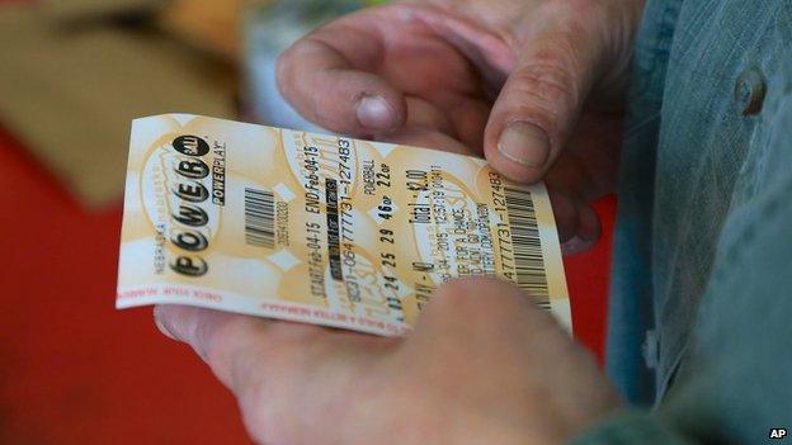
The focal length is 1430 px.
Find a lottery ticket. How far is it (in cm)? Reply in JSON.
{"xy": [323, 225], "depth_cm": 33.2}
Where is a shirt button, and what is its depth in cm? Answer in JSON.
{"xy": [750, 91], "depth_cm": 32.3}
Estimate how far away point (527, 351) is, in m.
0.269
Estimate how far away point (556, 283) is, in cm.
33.7
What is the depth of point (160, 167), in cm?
33.1
